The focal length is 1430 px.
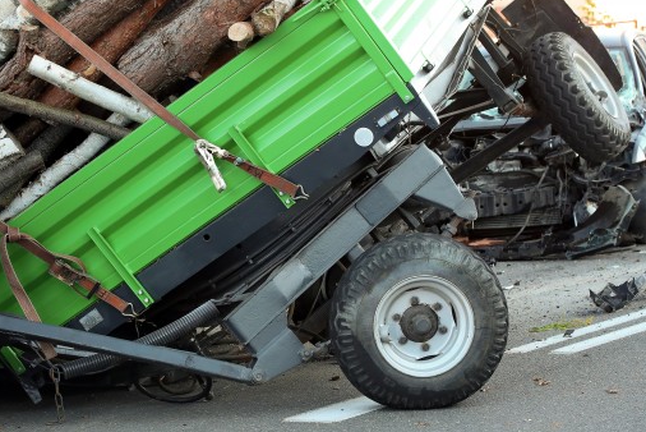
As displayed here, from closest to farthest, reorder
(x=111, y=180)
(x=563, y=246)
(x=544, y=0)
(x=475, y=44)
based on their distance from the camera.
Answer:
(x=111, y=180) < (x=475, y=44) < (x=544, y=0) < (x=563, y=246)

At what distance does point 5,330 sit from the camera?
20.3 ft

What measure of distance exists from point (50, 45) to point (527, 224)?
6479mm

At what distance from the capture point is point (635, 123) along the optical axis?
12.2 meters

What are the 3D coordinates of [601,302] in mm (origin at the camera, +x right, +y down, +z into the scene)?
(1800, 556, 9286)

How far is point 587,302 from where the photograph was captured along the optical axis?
9.72 meters

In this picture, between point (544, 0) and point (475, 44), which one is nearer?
point (475, 44)

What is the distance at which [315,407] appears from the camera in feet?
22.2

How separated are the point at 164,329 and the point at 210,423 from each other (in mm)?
487

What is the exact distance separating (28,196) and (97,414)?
1.14m

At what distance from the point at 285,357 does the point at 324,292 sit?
65 cm

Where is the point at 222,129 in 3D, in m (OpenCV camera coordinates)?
(-0.44, -0.38, 6.28)

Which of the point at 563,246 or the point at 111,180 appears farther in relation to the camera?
the point at 563,246

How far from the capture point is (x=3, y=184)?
6507mm

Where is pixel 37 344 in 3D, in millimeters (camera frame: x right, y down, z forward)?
(-1280, 576, 6359)

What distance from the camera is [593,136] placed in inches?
333

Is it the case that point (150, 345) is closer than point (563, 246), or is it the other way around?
point (150, 345)

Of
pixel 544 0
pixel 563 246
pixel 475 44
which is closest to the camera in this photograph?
pixel 475 44

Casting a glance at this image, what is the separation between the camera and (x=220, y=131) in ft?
20.6

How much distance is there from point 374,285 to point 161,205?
1.02 m

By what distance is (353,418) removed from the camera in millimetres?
6448

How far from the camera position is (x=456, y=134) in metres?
11.5

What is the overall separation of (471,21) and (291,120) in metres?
1.28
